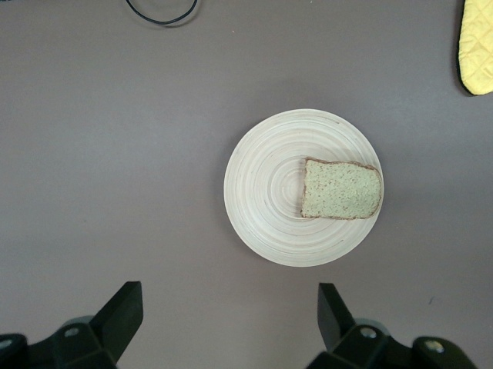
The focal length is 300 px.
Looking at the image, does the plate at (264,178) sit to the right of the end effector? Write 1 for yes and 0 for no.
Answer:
1
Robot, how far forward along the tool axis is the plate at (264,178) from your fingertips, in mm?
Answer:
About 432mm, forward only.
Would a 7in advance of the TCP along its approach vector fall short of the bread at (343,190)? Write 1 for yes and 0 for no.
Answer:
1
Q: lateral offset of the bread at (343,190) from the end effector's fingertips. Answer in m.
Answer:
My estimate is 0.187m right.
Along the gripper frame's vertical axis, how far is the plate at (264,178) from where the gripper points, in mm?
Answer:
You'd move 43mm up.
